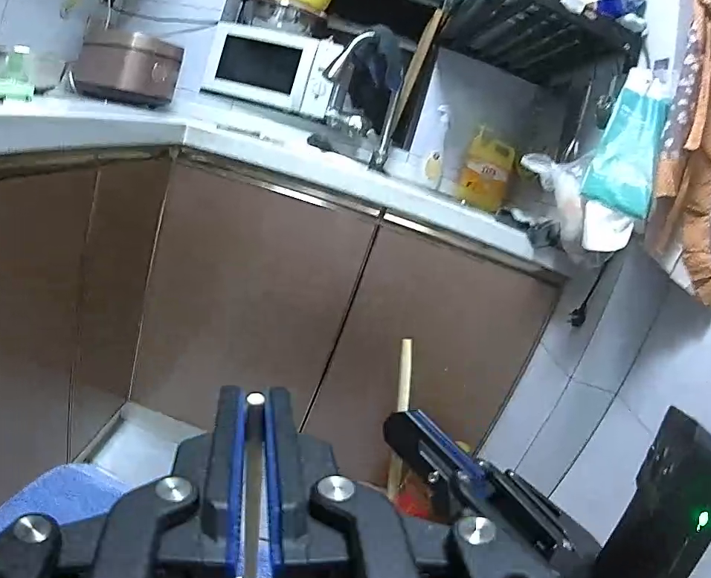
- depth from camera for point (181, 383)
In meters, please. Number only.
= 1.047
- Find the depth of point (628, 207). In meters, please. Number only.
= 0.676
- I need to know which is nearer the camera, point (582, 120) or point (88, 391).
= point (88, 391)
- Tell me the distance between point (582, 120) and point (238, 360). In meters, please. Number only.
= 0.995
- How far does point (21, 341) lie from the point of view of this shot (meters)? Number only.
= 0.498
- what is distance of point (146, 88) to the camera
In meters, please. Number only.
= 1.066
- How far into the scene is point (238, 360), counting from the camera (meters)? Number only.
= 1.022
